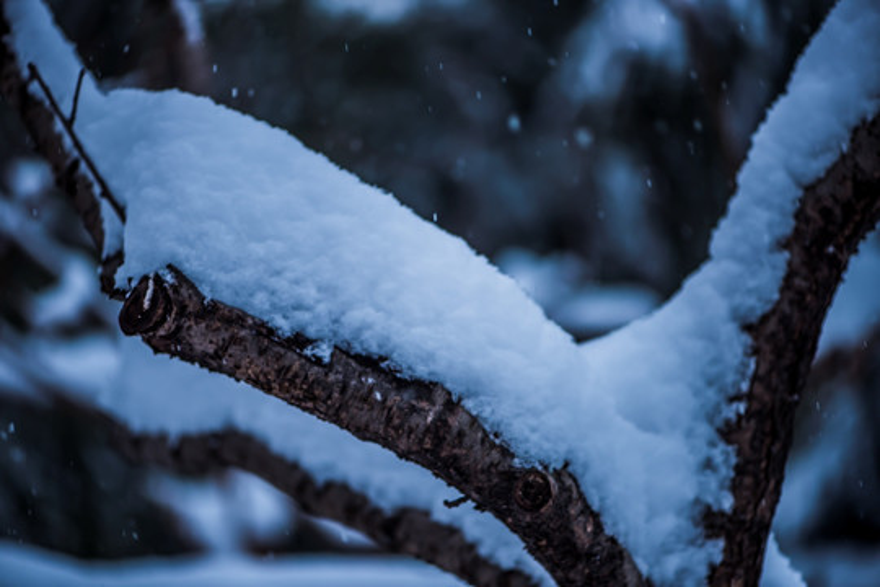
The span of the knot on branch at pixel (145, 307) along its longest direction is 1.3 in.
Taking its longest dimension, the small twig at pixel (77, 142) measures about 4.8 in.
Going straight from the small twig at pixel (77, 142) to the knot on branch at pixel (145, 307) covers 7.0 in.
